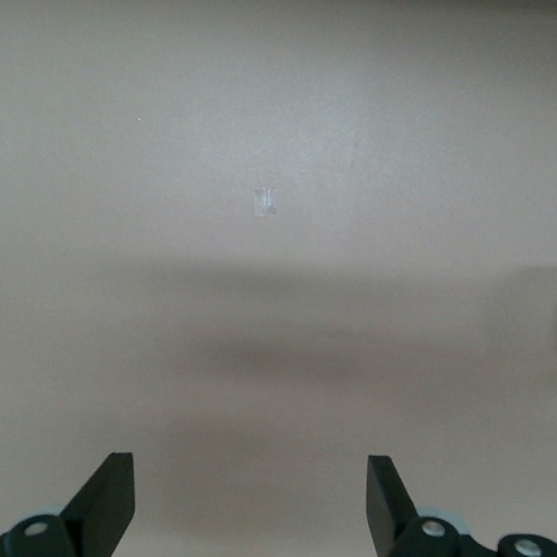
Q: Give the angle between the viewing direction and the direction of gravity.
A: approx. 10 deg
